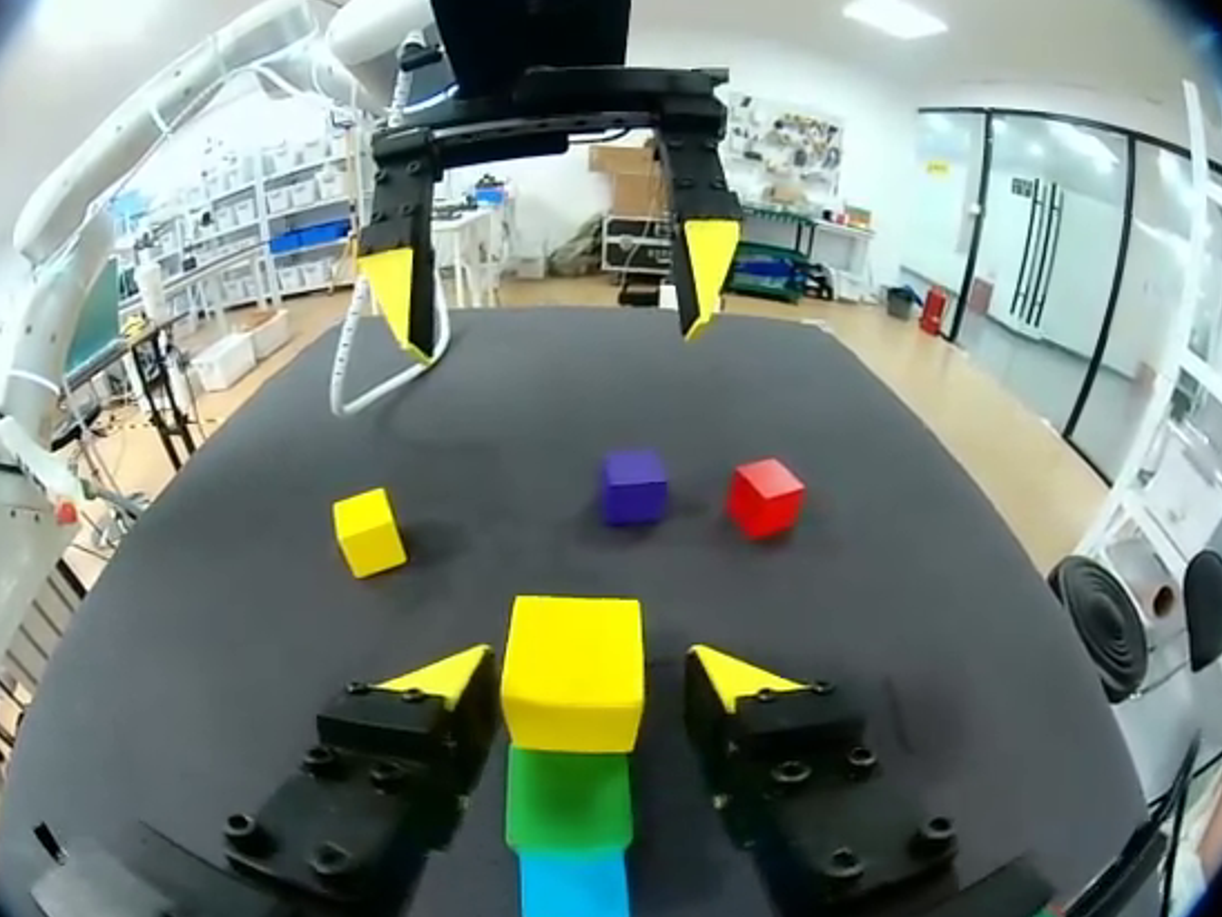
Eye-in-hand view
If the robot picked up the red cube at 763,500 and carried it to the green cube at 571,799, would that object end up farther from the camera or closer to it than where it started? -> closer
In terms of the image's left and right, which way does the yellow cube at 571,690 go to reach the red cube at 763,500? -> right
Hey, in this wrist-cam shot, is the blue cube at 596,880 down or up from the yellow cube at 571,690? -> down
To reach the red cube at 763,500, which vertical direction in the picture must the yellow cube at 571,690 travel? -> up
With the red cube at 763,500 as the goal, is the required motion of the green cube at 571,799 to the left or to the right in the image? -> right
